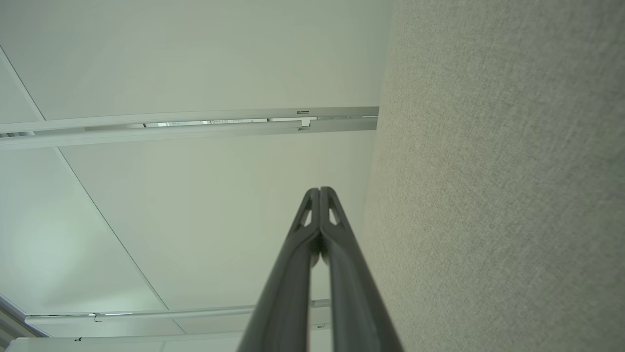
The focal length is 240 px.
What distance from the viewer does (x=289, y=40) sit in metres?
0.470

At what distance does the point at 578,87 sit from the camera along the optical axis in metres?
0.118

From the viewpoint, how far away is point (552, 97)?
0.427 ft

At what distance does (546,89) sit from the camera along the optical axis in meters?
0.133
